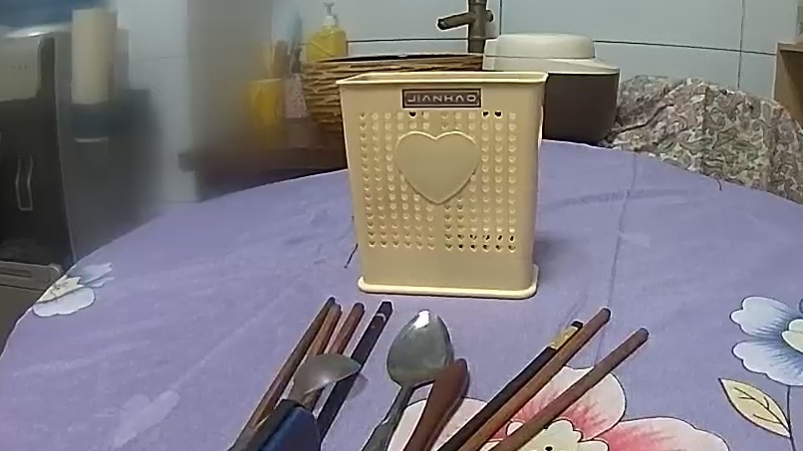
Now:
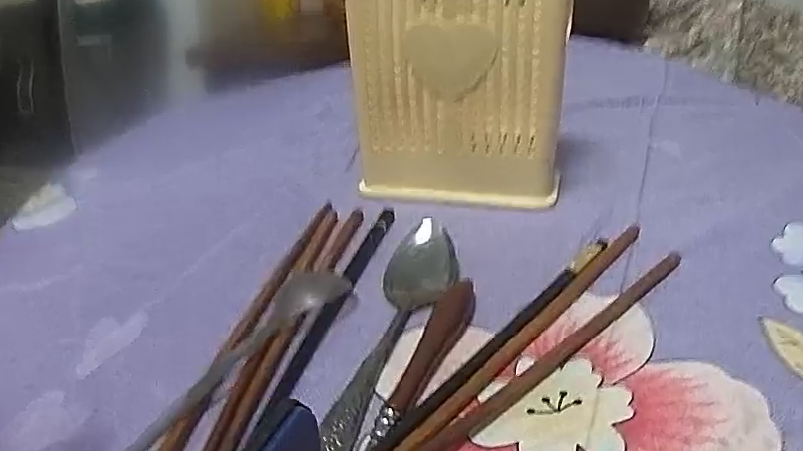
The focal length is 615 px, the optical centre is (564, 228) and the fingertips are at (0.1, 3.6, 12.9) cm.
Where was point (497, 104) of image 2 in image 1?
[480, 207]
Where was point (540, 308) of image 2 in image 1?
[525, 380]
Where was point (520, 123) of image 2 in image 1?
[501, 224]
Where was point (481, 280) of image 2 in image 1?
[473, 360]
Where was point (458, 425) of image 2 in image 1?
out of view
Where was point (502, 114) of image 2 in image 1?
[485, 216]
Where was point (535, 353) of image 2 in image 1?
[523, 417]
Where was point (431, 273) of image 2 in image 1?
[429, 355]
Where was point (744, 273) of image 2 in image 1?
[706, 342]
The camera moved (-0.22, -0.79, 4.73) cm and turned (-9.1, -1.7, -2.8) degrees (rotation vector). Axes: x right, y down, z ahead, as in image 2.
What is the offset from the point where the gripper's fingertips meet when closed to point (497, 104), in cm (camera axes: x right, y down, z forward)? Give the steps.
Match in image 1: (480, 207)
Lens distortion: small
Without the rotation = (480, 207) rotated by (9.1, 1.7, 2.8) degrees = (501, 104)
Disparity in x = 501 - 497 = 4 px, too small to triangulate
Estimated depth ≈ 36.0 cm
Right of the camera ≈ -4.0 cm
Down from the camera ≈ -7.4 cm
Offset = (right, down, depth) - fingertips = (-4.0, -7.4, 36.0) - (0.1, 3.6, 12.9) = (-4.1, -11.0, 23.1) cm
Between the fingers? no
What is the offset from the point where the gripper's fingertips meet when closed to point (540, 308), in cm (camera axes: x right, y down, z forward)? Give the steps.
Match in image 1: (525, 380)
Lens distortion: too large to triangulate
Estimated depth ≈ 28.7 cm
Right of the camera = (x - centre x) · depth / focal length = (540 - 564) · 28.7 / 615 = -1.1 cm
Down from the camera = (y - centre y) · depth / focal length = (308 - 228) · 28.7 / 615 = 3.7 cm
Offset = (right, down, depth) - fingertips = (-1.1, 3.7, 28.7) - (0.1, 3.6, 12.9) = (-1.2, 0.1, 15.8) cm
Between the fingers? no
